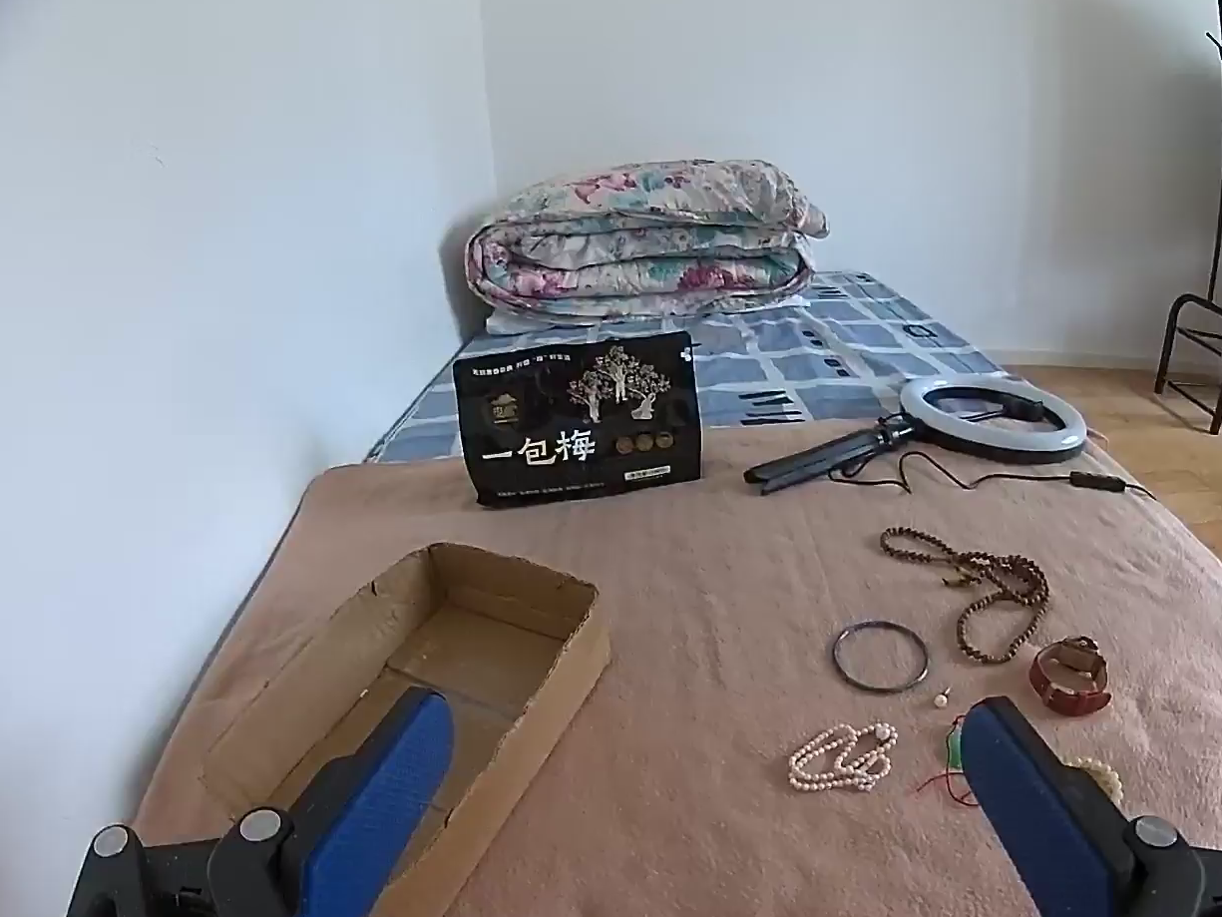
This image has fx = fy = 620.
Question: Tell me the width of the black snack bag at (557, 421) in the real world. A rough figure will do.
Answer: roughly 15 centimetres

Question: Measure the black snack bag at (557, 421) for me, longest side. A rough figure will do.
Answer: roughly 24 centimetres

Question: Which is nearer to the camera, would you say: the cardboard box at (507, 638) or the black snack bag at (557, 421)?
Answer: the cardboard box

Question: Estimate how far the black snack bag at (557, 421) lies from the cardboard box at (507, 638) in the physical scene. A rough figure will do.
Answer: roughly 23 centimetres

